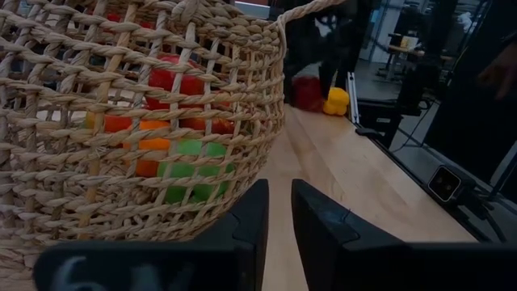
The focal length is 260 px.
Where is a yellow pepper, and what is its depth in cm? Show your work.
Location: (334, 106)
Edges: (328, 99), (347, 105)
Span in the image = sqrt((347 - 328)^2 + (105 - 99)^2) = 20 px
Real span: about 5.5 cm
Distance = focal length * real span / span in the image = 260 * 5.5 / 20 = 71.5 cm
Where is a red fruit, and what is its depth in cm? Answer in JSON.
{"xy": [162, 77], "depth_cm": 19.6}
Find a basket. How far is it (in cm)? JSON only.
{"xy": [89, 49], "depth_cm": 17.9}
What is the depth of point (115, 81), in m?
0.179
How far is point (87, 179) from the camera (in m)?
0.183
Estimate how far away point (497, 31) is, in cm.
169.6
